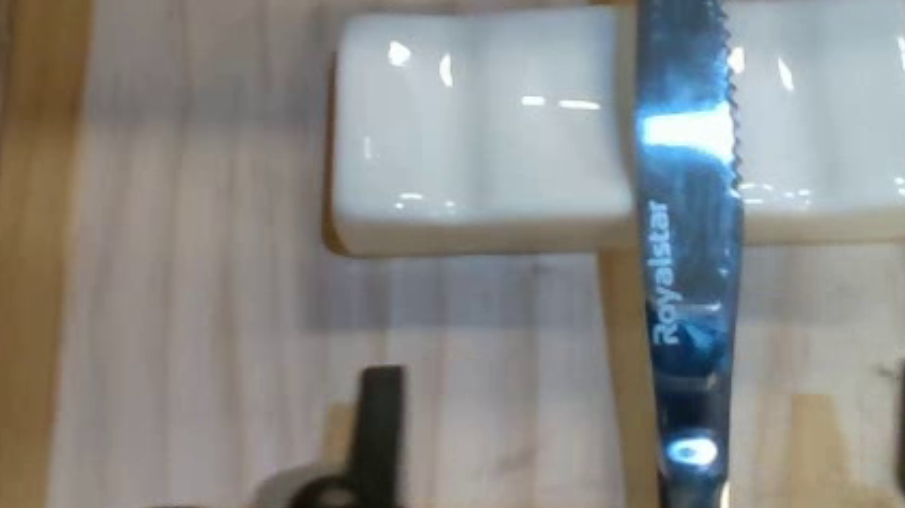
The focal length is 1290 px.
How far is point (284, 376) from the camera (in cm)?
24.4
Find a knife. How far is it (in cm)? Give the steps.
Position in the image: (683, 91)
Endpoints: (637, 212), (740, 206)
Span in pixels = √((740 - 637)² + (212 - 206)²) = 103 px
Actual span ≈ 1.7 cm
Depth = focal length · actual span / span in pixels = 1290 · 1.7 / 103 = 21.3 cm
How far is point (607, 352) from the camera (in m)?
0.24
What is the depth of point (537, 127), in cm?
22.8
